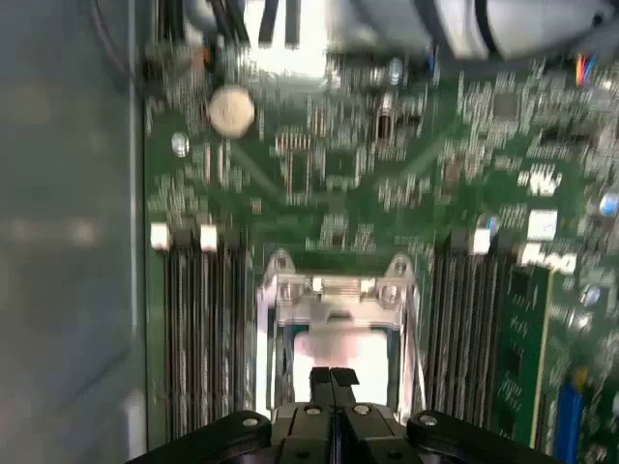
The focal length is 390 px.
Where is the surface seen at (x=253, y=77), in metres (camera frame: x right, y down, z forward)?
(-0.025, -0.073, 0.175)

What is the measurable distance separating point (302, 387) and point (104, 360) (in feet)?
0.279

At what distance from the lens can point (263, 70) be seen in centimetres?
17.5

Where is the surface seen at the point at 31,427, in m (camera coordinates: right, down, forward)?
(-0.079, 0.055, 0.109)

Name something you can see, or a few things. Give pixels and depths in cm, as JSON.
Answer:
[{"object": "round coin battery", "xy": [230, 108], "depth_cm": 17.5}]

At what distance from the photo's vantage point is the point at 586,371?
0.632 ft

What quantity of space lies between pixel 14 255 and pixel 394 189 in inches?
5.76

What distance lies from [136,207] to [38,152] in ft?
0.223

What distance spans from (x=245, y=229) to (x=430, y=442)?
11.8 cm

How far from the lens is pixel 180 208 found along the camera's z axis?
18.0 cm

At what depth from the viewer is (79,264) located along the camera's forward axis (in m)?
0.132

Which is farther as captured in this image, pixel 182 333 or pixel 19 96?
pixel 182 333

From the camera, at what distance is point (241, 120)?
0.175m

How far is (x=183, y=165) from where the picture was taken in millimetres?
178

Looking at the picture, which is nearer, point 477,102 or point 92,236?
point 92,236

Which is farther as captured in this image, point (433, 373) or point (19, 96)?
point (433, 373)

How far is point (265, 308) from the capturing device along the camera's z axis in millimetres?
182

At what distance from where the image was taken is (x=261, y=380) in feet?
0.609
